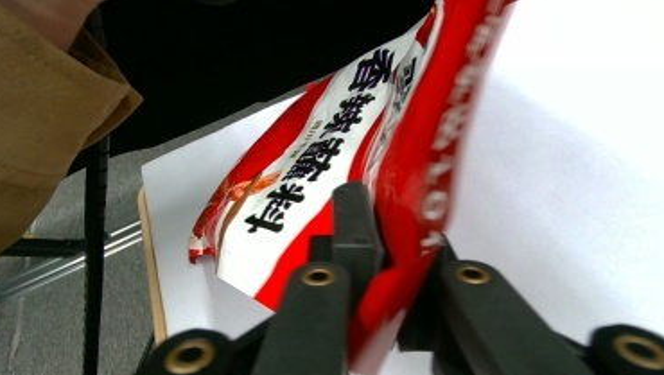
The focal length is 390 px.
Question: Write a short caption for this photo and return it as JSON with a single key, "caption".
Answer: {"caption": "A black gripper grasping a red and white food packet over a white tabletop"}

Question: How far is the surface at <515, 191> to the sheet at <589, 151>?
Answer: Approximately 5.2 cm

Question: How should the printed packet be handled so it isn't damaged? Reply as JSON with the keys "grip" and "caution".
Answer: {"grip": "Hold it gently but firmly, with even pressure from both jaws", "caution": "The packet is flexible, so avoid pinching hard or pulling sharply, which could tear it"}

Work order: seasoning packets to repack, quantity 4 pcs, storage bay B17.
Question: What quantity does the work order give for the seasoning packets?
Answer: The work order gives a quantity of 4 pcs.

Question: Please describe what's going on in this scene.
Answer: A dark gripper is holding a red and white packet with large dark Chinese characters above a white surface. Part of the packet is blurred, and a brown sleeve with part of a hand shows at the upper left. Grey flooring is visible at the lower left.

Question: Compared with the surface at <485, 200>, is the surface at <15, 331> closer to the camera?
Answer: No

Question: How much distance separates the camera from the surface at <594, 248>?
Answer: Approximately 18.1 cm

